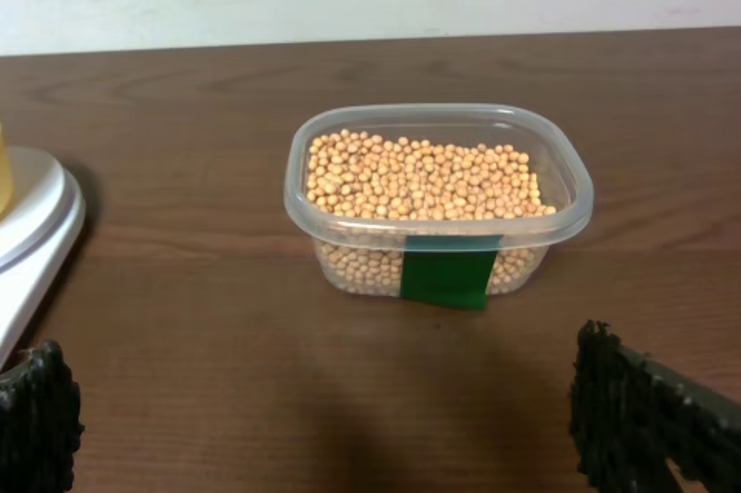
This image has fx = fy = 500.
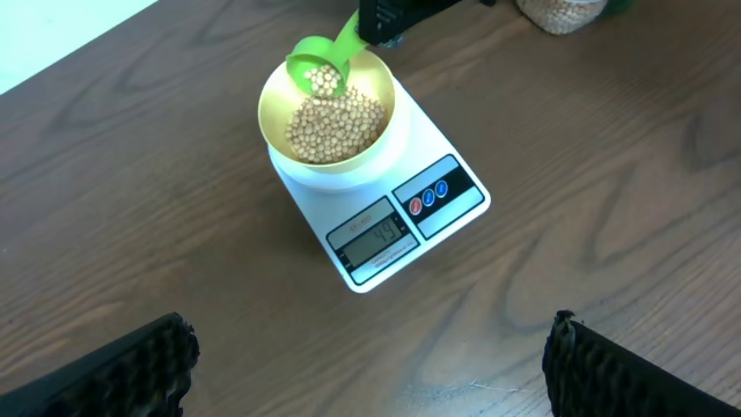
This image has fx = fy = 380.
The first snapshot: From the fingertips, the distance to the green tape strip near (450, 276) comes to one hundred eighty-eight millimetres.
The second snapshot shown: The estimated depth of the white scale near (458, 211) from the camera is three hundred forty millimetres.
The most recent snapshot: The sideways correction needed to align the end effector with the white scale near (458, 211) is seventy-six millimetres right.
